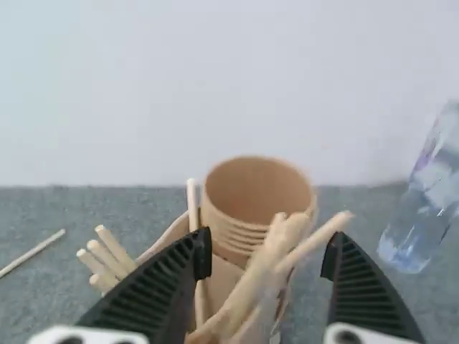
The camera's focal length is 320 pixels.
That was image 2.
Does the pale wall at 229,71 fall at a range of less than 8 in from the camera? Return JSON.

{"answer": false}

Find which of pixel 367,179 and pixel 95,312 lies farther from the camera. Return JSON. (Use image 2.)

{"answer": "pixel 367,179"}

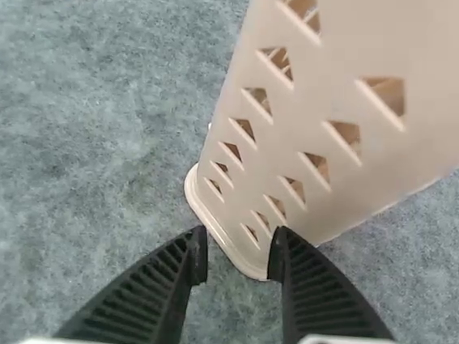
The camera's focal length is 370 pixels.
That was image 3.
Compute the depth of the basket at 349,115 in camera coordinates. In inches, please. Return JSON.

{"answer_in": 3.4}

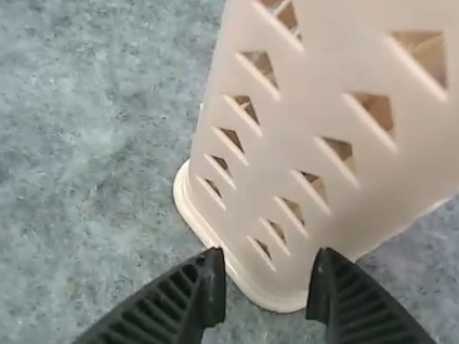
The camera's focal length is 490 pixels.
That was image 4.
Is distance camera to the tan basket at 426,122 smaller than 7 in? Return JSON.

{"answer": true}

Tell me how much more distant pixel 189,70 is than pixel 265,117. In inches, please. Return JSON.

{"answer_in": 3.5}

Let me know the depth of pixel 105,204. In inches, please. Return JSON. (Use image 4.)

{"answer_in": 6.7}

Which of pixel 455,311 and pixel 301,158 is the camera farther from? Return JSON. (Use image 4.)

{"answer": "pixel 455,311"}

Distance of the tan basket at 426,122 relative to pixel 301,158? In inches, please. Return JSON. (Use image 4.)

{"answer_in": 1.4}

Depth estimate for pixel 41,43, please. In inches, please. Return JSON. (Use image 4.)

{"answer_in": 7.6}

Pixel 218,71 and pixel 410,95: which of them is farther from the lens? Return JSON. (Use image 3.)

{"answer": "pixel 218,71"}

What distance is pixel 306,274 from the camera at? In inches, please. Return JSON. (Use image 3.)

{"answer_in": 4.0}

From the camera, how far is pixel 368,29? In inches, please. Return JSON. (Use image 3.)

{"answer_in": 2.9}

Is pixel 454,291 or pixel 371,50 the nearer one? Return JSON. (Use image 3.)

{"answer": "pixel 371,50"}

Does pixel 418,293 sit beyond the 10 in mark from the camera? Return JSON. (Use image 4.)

{"answer": false}

